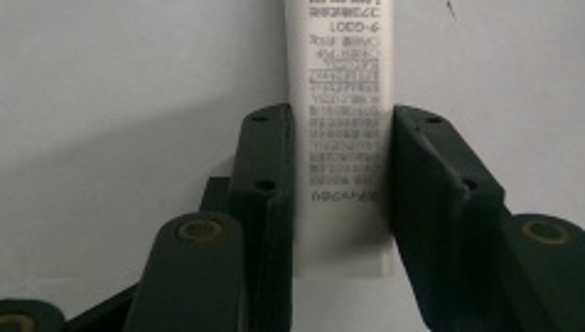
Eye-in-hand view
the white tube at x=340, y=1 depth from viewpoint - 3.8 in
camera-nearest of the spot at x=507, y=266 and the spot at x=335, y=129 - the spot at x=507, y=266
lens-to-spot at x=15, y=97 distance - 3.8 in
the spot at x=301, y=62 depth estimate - 3.9 in
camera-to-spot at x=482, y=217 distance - 3.0 in
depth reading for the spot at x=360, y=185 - 3.9 in
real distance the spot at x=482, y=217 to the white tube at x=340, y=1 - 1.8 in
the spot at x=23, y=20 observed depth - 3.8 in
